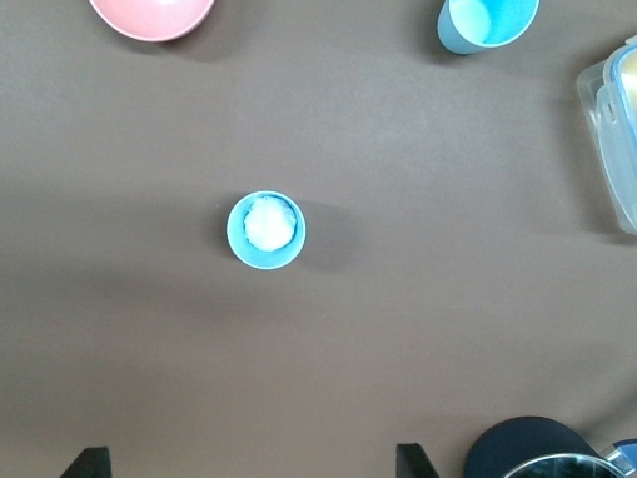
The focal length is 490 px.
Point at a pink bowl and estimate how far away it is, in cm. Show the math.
Position in the image: (152, 6)
Endpoints: (93, 6), (210, 6)
Span in pixels = 210 - 93 = 117 px
Actual span ≈ 11.3 cm
Depth = focal length * actual span / span in pixels = 490 * 11.3 / 117 = 47.3 cm
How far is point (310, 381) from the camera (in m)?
0.60
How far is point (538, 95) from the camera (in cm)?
50.9
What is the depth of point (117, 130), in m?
0.54
